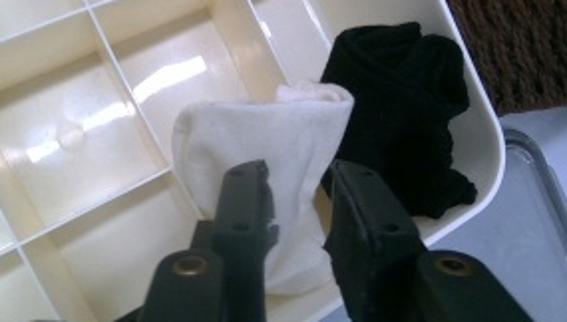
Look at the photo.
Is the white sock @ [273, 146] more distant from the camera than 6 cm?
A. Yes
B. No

A

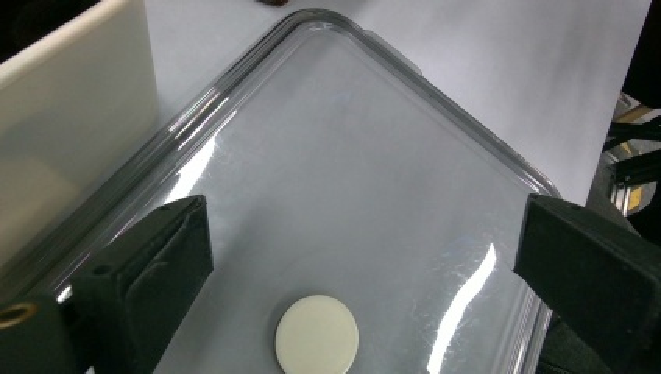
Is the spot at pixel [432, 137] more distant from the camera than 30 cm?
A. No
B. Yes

A

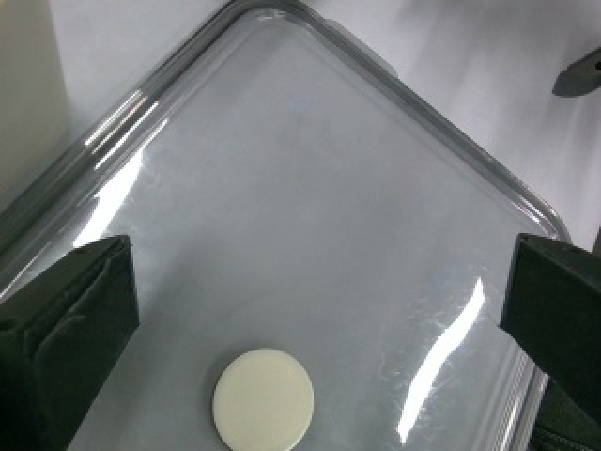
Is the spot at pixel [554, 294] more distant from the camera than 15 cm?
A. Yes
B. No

B

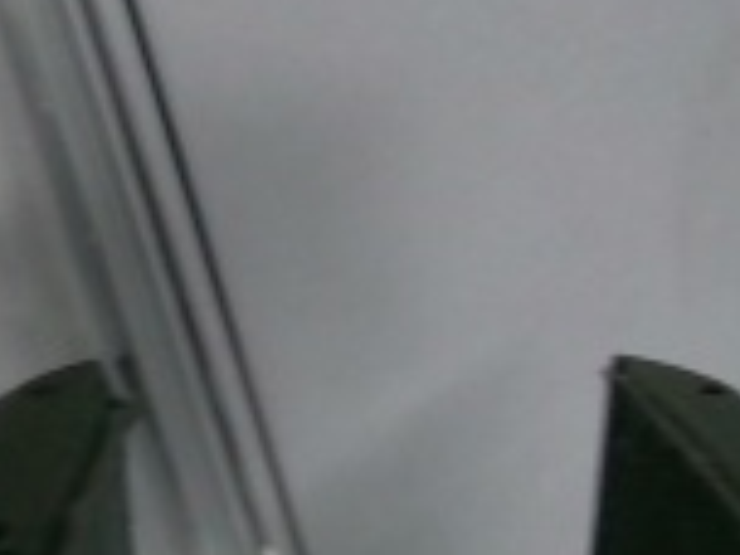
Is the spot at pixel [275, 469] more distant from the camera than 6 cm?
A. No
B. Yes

B

